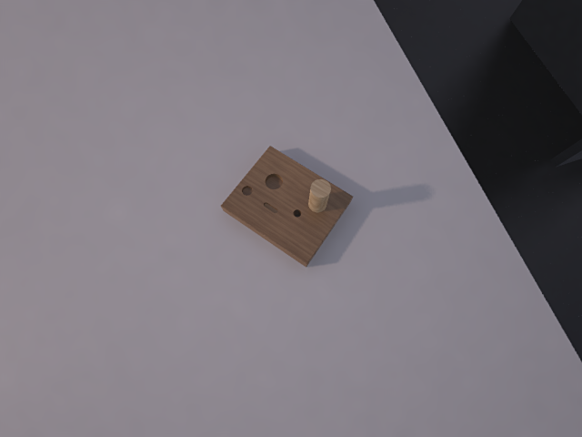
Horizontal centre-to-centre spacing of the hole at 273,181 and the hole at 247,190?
2.7cm
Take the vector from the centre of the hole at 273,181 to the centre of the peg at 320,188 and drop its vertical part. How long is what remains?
4.8cm
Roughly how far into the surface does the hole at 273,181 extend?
0.7cm
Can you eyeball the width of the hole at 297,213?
0.8cm
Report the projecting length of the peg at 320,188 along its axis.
3.5cm
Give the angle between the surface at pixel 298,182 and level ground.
0 deg
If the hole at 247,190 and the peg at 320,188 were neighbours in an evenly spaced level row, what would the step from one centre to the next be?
6.9cm
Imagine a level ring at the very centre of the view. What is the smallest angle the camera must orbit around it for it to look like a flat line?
70 deg
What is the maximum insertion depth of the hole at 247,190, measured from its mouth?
0.4cm
